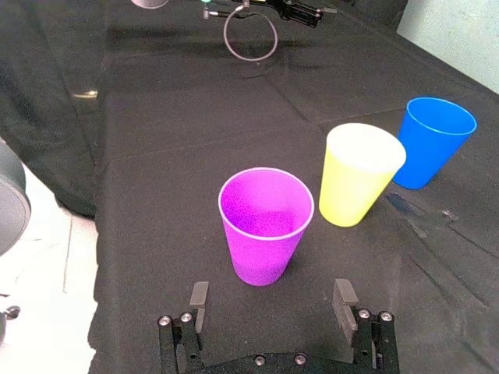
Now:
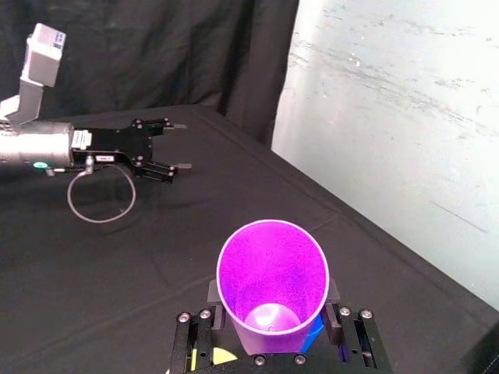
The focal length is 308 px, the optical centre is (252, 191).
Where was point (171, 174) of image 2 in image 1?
[317, 15]
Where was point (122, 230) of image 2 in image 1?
[260, 77]
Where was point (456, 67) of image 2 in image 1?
out of view
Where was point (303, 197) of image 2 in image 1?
[434, 74]
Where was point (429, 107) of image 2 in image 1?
out of view
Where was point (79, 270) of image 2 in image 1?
[228, 98]
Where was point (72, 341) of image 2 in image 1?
[230, 138]
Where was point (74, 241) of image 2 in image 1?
[221, 79]
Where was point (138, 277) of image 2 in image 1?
[277, 109]
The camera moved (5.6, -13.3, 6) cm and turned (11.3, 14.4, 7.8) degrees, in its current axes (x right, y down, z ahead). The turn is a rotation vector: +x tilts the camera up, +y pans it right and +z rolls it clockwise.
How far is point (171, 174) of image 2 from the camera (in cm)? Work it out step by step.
In image 1: (317, 15)
Lens distortion: small
Without the rotation = (317, 15) rotated by (-11.3, -14.4, -7.8) degrees = (218, 88)
Parallax in y = 88 - 174 = -86 px
Pixels from centre = 88 - 191 = -103 px
Depth = (focal length * move down - pixels from centre * move ahead) / parallax = (308 * (-13.3) - (-103) * 6) / (-86) = (-4096.4 - (-618)) / (-86) = -3478.4 / (-86) = 40.4 cm
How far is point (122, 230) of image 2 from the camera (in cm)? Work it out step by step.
In image 1: (260, 77)
Lens distortion: small
Without the rotation = (260, 77) rotated by (-11.3, -14.4, -7.8) degrees = (172, 145)
Parallax in y = 145 - 230 = -85 px
Pixels from centre = 145 - 191 = -46 px
Depth = (focal length * move down - pixels from centre * move ahead) / parallax = (308 * (-13.3) - (-46) * 6) / (-85) = (-4096.4 - (-276)) / (-85) = -3820.4 / (-85) = 44.9 cm
